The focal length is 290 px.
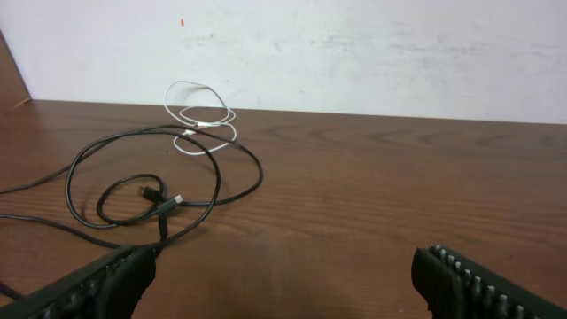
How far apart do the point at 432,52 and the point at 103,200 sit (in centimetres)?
59.8

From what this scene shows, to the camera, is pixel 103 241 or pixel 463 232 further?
pixel 463 232

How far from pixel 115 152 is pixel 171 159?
9.4cm

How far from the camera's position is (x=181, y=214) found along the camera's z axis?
0.341 metres

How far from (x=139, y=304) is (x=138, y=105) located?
0.606 m

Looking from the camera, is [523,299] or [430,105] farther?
[430,105]

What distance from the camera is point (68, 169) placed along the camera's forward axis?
16.00 inches

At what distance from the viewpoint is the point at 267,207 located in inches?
14.08

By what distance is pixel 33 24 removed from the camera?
539 mm

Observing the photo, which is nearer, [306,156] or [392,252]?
[392,252]

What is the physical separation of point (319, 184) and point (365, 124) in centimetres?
23.1

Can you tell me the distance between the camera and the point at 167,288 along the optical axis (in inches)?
10.24

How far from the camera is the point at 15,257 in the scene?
0.281 metres

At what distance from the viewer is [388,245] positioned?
12.34 inches

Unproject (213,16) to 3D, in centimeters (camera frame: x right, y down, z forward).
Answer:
(-13.2, -26.2, 52.4)

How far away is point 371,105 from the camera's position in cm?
60.2

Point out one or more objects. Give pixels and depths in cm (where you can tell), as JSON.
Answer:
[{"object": "white wall", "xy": [354, 53], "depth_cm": 55.0}, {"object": "white cable", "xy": [202, 120]}, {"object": "black cables", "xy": [151, 199]}]

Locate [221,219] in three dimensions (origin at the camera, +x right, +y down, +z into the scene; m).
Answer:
(-0.074, 0.070, 0.338)
